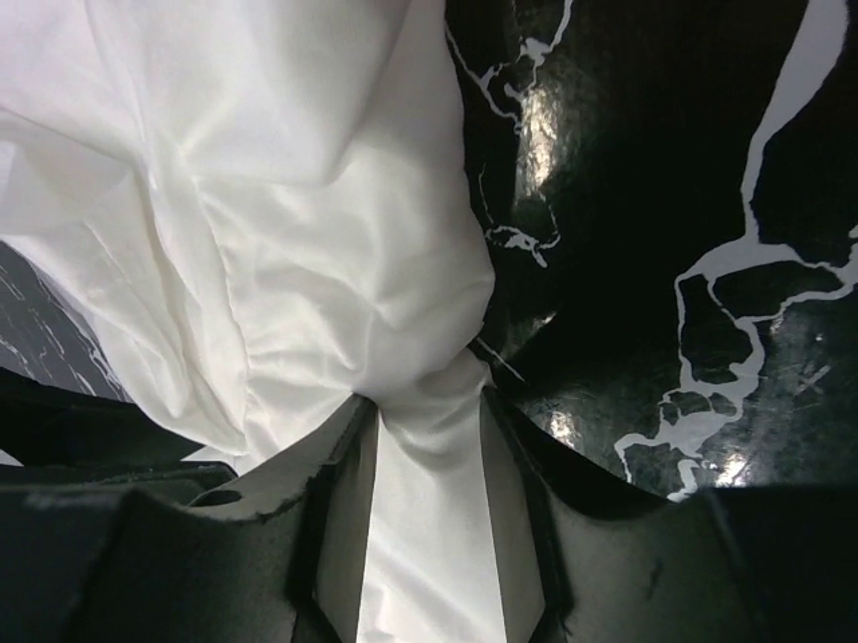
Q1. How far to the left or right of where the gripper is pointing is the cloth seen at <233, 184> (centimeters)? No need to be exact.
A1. 5 centimeters to the left, more or less.

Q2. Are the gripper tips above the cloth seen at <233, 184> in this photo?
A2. No.

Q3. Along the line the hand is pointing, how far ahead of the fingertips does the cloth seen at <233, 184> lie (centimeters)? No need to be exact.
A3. About 3 centimeters, forward only.

